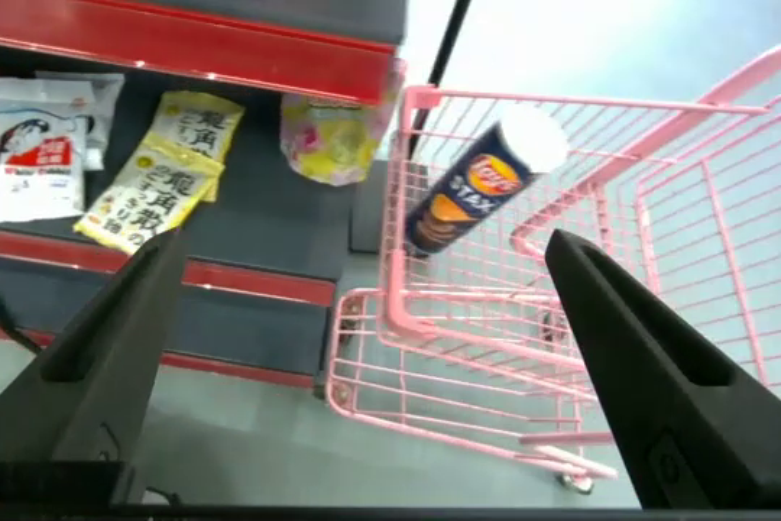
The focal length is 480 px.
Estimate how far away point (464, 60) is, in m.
1.686
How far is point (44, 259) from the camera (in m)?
0.689
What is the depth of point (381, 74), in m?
0.308
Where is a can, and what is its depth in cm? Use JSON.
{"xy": [521, 149], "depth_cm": 42.0}
